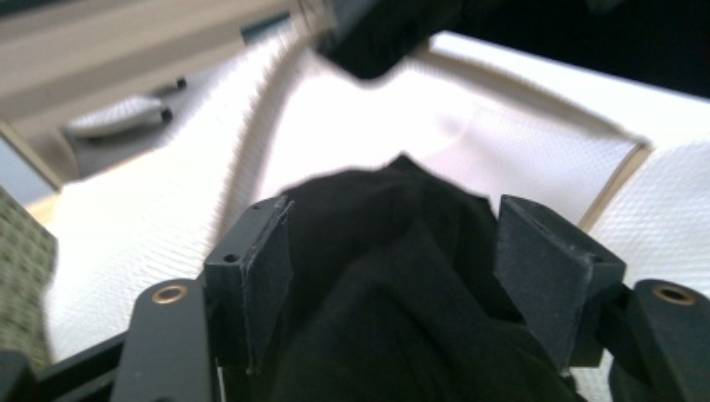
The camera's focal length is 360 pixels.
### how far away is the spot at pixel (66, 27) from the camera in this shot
The depth is 105.7 centimetres.

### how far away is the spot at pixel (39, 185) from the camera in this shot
The depth is 116.9 centimetres.

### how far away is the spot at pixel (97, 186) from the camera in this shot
The depth is 35.4 centimetres.

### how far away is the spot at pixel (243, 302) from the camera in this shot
The depth is 7.0 centimetres.

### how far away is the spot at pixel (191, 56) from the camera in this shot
The depth is 129.2 centimetres.

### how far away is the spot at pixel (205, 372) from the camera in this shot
The depth is 4.8 centimetres.

